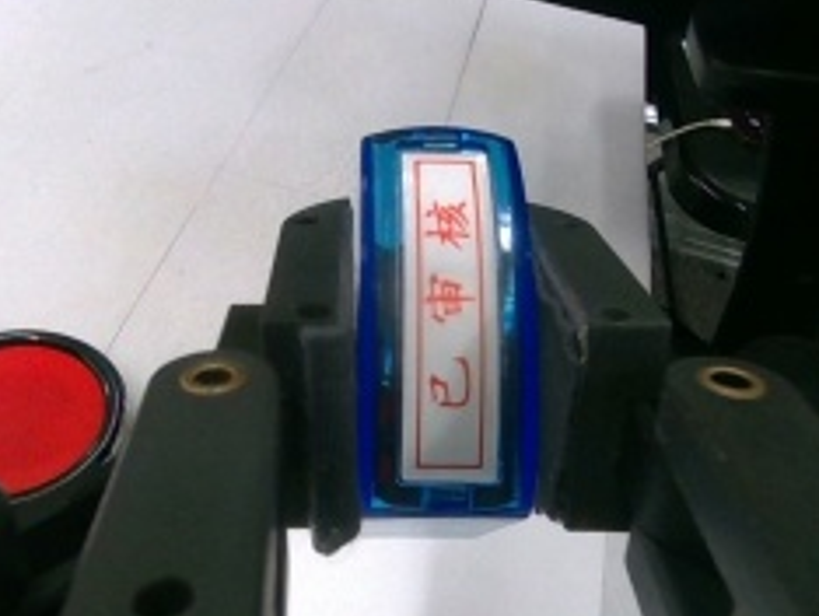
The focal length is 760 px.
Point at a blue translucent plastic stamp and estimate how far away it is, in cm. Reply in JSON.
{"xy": [446, 327], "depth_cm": 7.9}
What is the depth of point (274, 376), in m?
0.08
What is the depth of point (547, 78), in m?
0.43
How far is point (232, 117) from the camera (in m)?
0.37
